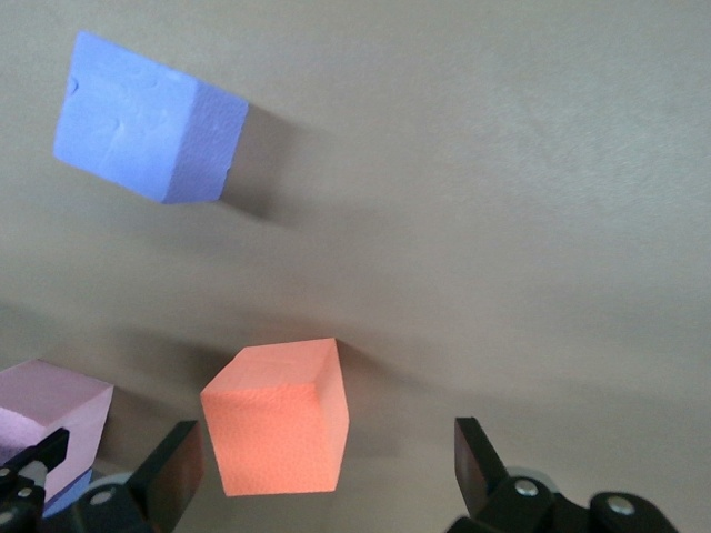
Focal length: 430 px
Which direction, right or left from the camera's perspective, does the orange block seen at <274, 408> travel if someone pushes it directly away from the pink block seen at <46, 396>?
right

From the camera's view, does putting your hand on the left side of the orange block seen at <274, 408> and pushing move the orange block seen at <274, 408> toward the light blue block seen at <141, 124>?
no

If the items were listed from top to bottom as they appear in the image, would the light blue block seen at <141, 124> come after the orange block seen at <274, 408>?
no

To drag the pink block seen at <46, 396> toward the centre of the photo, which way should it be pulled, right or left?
right

